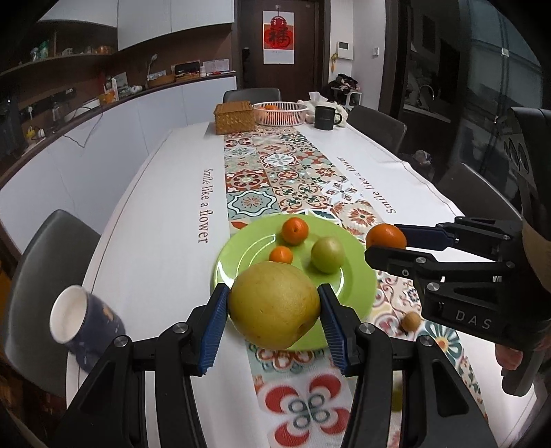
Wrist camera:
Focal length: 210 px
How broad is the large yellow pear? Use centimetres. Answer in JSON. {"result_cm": 4.6}
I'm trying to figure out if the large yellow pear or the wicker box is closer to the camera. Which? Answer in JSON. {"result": "large yellow pear"}
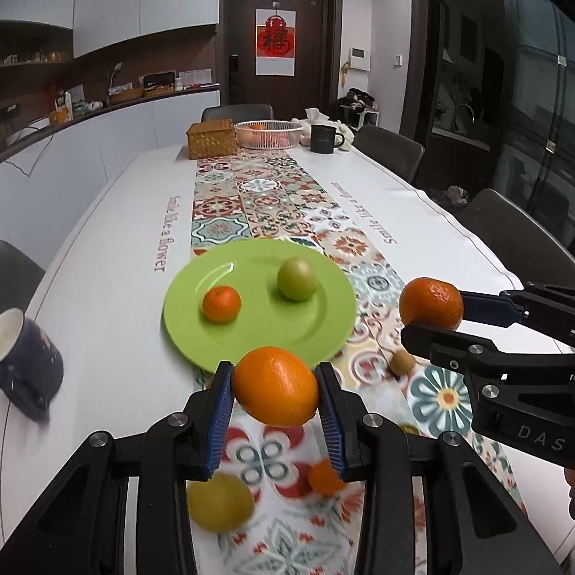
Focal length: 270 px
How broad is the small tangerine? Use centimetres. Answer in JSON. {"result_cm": 4.2}
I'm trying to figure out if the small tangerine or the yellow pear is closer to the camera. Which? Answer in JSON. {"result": "yellow pear"}
